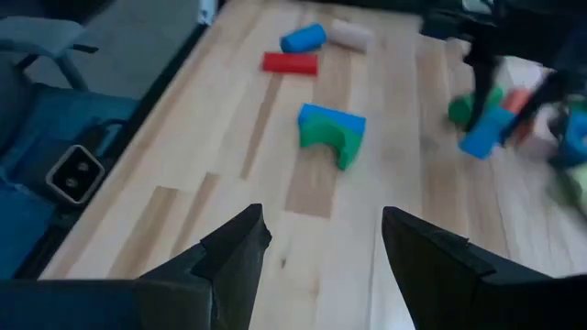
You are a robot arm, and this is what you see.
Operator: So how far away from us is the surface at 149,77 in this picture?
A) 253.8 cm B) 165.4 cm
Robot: B)
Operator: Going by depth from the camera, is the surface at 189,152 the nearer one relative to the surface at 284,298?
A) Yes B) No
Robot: B)
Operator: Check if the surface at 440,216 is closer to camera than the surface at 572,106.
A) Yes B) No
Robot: A)
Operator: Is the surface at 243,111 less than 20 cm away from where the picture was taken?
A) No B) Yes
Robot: A)
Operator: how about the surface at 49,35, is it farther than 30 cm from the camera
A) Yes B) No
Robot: A)
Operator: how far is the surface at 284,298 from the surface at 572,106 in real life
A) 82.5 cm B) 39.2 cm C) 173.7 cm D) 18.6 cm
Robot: B)
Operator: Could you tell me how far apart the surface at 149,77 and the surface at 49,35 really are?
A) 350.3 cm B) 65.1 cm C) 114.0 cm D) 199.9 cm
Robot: C)
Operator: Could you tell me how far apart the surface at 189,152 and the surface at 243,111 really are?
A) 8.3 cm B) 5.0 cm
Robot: A)
